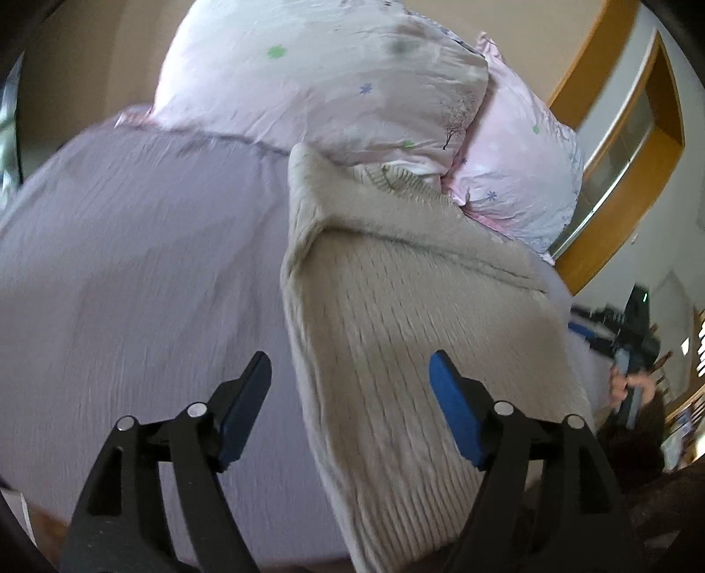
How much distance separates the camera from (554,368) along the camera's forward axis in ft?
0.965

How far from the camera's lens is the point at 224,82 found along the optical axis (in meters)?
0.244

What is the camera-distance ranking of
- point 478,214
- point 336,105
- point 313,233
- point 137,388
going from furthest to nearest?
point 478,214, point 336,105, point 313,233, point 137,388

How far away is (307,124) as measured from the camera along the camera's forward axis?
1.024ft

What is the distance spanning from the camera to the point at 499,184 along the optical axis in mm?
465

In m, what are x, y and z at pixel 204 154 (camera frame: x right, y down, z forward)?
(-0.175, -0.163, 0.261)

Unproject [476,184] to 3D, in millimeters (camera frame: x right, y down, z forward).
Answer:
(252, -212, 474)

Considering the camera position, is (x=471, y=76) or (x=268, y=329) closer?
(x=268, y=329)

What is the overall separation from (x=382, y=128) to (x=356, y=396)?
0.358 m

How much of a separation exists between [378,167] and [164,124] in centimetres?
33.4

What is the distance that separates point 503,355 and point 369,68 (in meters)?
0.397

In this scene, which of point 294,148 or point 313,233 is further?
point 294,148

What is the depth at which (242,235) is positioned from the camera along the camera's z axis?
8.24 inches

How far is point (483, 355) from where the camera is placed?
0.787 ft

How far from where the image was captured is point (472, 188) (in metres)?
0.482

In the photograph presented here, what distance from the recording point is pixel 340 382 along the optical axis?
15.8cm

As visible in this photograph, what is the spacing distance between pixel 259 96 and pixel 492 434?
15.31 inches

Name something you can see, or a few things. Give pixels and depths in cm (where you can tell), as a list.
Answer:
- lilac bed sheet [132,265]: 14.6 cm
- beige cable-knit sweater [419,318]
